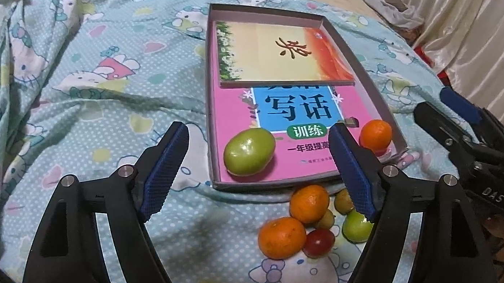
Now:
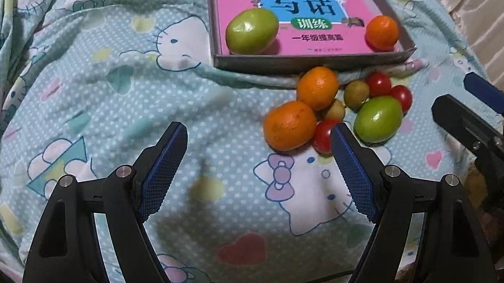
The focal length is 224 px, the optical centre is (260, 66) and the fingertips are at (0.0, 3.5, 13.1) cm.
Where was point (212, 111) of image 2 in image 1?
[211, 229]
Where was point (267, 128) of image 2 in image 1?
[261, 241]
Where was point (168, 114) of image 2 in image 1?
[172, 232]
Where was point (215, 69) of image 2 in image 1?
[214, 191]
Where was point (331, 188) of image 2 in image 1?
[318, 282]
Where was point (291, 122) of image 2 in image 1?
[283, 240]
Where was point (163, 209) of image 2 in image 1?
out of view
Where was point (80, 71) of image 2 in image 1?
[80, 168]
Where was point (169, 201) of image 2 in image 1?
out of view
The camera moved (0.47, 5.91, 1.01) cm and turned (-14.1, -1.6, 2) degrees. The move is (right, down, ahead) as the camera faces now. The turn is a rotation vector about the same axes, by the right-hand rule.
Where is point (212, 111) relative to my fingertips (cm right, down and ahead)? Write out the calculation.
Same point in image 1: (211, 229)
Lens distortion: too large to triangulate
Depth ≈ 15.8 cm
Right of the camera = (x - centre x) · depth / focal length = (212 - 260) · 15.8 / 224 = -3.4 cm
Down from the camera = (y - centre y) · depth / focal length = (111 - 66) · 15.8 / 224 = 3.2 cm
From the fingertips = (right, down, depth) - fingertips = (-3.4, 3.2, 15.8) - (0.0, 3.5, 13.1) = (-3.4, -0.3, 2.7) cm
Between the fingers? no
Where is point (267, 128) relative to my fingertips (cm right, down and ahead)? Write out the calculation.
Same point in image 1: (261, 241)
Lens distortion: too large to triangulate
Depth ≈ 16.0 cm
Right of the camera = (x - centre x) · depth / focal length = (267 - 260) · 16.0 / 224 = 0.5 cm
Down from the camera = (y - centre y) · depth / focal length = (128 - 66) · 16.0 / 224 = 4.4 cm
From the fingertips = (right, down, depth) - fingertips = (0.5, 4.4, 16.0) - (0.0, 3.5, 13.1) = (0.5, 0.9, 2.9) cm
Between the fingers? no
